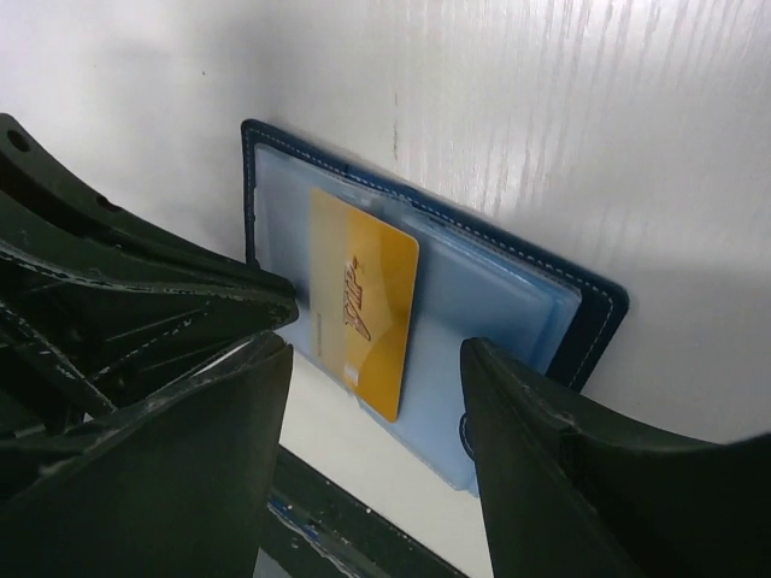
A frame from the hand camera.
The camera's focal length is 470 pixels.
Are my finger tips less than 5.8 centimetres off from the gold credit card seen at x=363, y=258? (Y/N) Y
